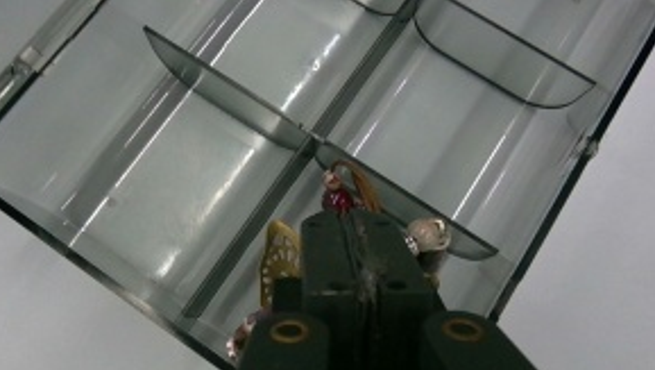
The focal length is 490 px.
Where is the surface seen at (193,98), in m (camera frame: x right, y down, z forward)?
(-0.045, -0.029, 0.164)

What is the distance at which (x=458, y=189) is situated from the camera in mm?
163

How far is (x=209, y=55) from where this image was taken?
0.169 meters

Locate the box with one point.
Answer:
[200, 148]

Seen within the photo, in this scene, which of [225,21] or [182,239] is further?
[225,21]

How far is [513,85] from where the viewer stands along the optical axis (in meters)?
0.172

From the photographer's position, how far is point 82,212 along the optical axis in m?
0.151

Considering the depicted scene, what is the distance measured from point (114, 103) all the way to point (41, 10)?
0.164 ft

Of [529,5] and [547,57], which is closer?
[547,57]

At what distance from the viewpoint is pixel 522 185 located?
0.543ft

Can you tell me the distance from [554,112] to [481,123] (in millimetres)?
26

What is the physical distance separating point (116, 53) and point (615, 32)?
171mm

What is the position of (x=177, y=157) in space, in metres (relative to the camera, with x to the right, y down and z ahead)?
(-0.049, -0.009, 0.158)

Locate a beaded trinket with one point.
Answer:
(282, 253)

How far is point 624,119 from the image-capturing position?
0.575ft

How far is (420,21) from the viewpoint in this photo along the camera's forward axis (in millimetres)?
168

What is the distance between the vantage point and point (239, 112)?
0.157m
